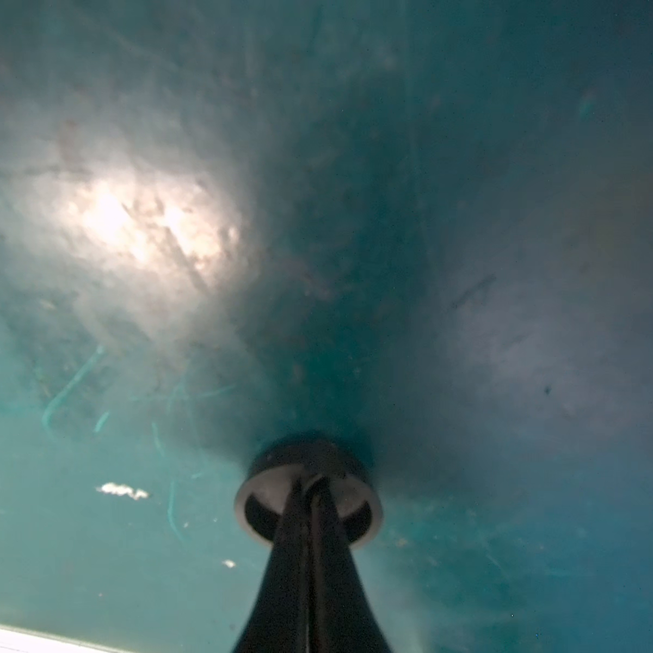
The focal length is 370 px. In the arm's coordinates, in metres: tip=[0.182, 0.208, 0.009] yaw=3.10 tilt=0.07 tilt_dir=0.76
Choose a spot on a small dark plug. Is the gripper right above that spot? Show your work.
Small dark plug: at (270, 491)
Going straight down, the gripper lands at: (301, 499)
Error right in the picture: about -0.008 m
Error up in the picture: about 0.009 m
Picture right, in the arm's axes = (cos(yaw), sin(yaw)) = (cos(3.10), sin(3.10)) = (-0.999, 0.042)
Picture up, in the arm's axes = (-sin(yaw), cos(yaw)) = (-0.042, -0.999)
Move = error right * picture right + error up * picture up = -0.008 * (-0.999, 0.042) + 0.009 * (-0.042, -0.999) = (0.008, -0.009) m
Target = tip + move = (0.182, 0.208) + (0.008, -0.009) = (0.190, 0.199) m
Length of the move = sqrt(0.008^2 + (-0.009)^2) = 0.012 m
Lined up (within 0.02 m)? 0.012 < 0.02, so yes
